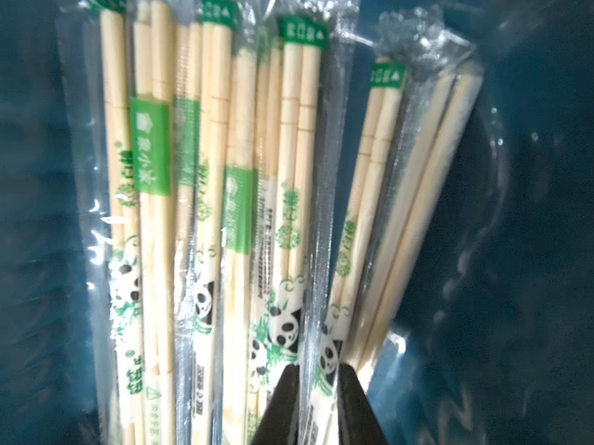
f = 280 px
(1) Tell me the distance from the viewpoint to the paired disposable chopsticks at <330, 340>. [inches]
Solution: 3.8
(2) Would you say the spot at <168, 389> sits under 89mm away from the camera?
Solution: No
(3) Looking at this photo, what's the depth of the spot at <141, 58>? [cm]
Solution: 8.3
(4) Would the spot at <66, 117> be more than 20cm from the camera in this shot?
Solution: No
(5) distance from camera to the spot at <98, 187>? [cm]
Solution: 10.3
